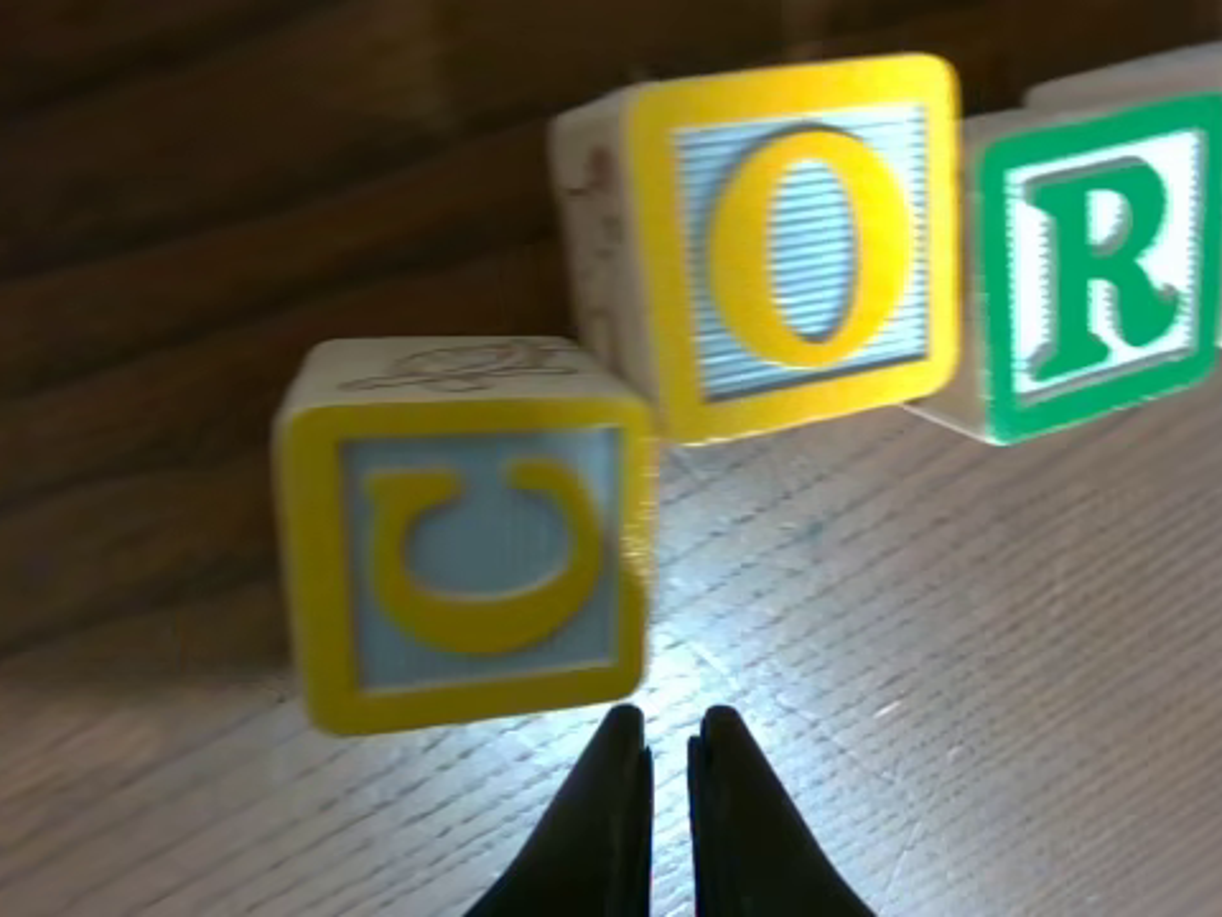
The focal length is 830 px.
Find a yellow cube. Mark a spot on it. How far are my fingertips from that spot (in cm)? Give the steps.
Where the fingertips would meet: at (657, 752), depth: about 9.5 cm
Yellow cube: at (757, 205), depth: about 6.8 cm
Ahead = object depth - fingertip depth = 6.8 - 9.5 = -2.7 cm
Right of the fingertips: about 0.8 cm
Down from the fingertips: about -5.5 cm
Distance = sqrt(ahead^2 + right^2 + down^2) = sqrt((-2.7)^2 + 0.8^2 + (-5.5)^2) = 6.2 cm
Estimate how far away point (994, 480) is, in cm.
12.3
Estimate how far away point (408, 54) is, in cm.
8.3
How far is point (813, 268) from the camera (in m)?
0.071
